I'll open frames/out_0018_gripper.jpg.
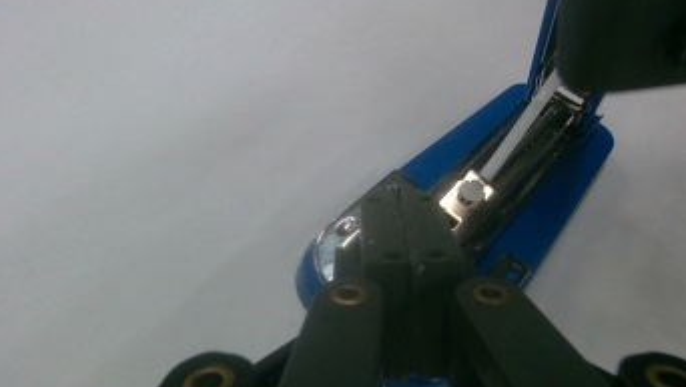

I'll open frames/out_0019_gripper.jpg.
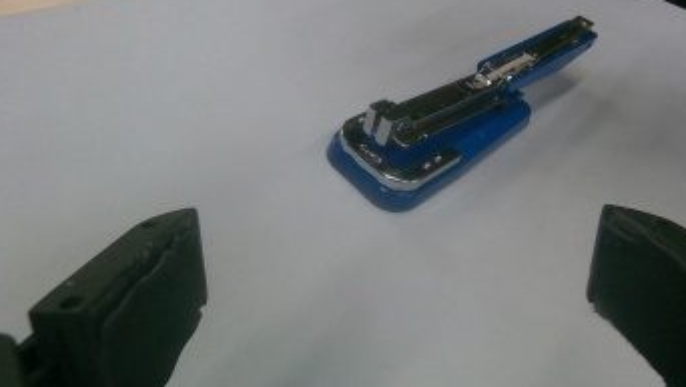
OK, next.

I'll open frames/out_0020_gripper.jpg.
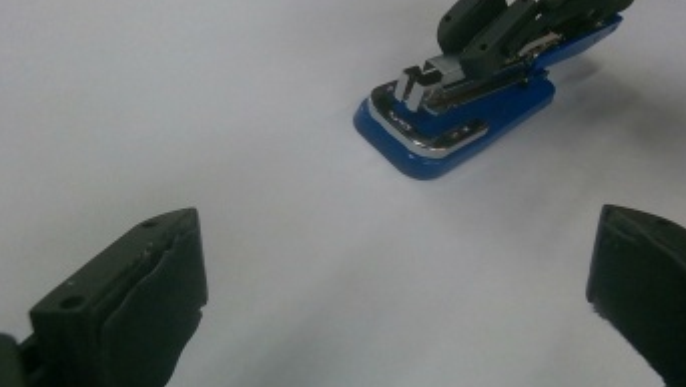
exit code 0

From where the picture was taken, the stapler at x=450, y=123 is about 21.9 cm away.
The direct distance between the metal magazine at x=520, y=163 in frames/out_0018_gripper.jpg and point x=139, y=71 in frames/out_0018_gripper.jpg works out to 15.6 cm.
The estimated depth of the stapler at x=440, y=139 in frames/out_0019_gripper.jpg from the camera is 22.8 cm.
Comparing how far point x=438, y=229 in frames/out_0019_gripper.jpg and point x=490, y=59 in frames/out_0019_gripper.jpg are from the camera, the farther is point x=490, y=59 in frames/out_0019_gripper.jpg.
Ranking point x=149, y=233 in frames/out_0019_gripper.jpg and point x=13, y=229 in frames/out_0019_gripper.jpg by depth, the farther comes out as point x=13, y=229 in frames/out_0019_gripper.jpg.
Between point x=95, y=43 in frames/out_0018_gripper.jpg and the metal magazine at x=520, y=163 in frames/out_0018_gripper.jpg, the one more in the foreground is the metal magazine at x=520, y=163 in frames/out_0018_gripper.jpg.
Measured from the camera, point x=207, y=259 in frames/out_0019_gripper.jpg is 18.2 cm away.
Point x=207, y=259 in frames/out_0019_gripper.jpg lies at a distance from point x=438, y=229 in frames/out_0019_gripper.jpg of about 10.6 cm.
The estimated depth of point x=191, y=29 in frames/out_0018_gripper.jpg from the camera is 20.5 cm.
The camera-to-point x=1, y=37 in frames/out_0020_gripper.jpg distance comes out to 23.1 cm.
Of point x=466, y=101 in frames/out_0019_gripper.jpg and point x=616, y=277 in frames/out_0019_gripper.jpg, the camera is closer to point x=616, y=277 in frames/out_0019_gripper.jpg.
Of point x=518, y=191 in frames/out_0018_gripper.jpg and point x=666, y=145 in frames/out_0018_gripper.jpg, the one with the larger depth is point x=666, y=145 in frames/out_0018_gripper.jpg.
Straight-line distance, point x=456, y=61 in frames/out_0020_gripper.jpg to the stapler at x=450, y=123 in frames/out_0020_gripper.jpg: 3.0 cm.
